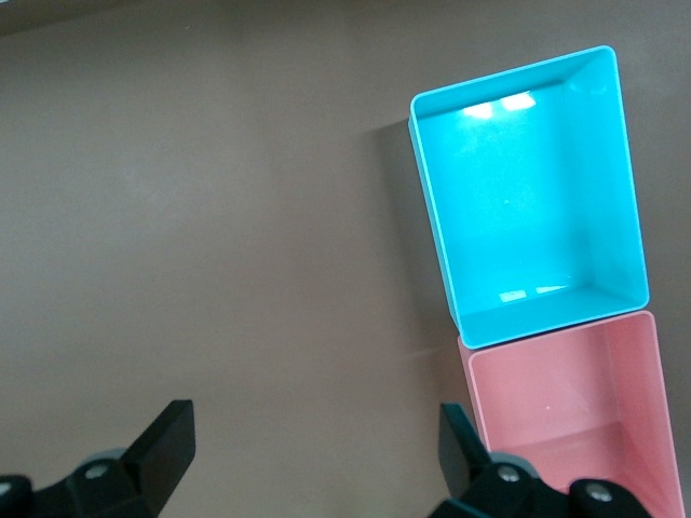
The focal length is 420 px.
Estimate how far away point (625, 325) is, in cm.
58.3
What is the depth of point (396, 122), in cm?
58.3
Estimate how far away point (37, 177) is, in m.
0.60
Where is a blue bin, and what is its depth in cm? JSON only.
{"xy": [522, 148], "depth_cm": 58.6}
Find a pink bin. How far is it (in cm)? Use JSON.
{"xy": [569, 399], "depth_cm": 64.5}
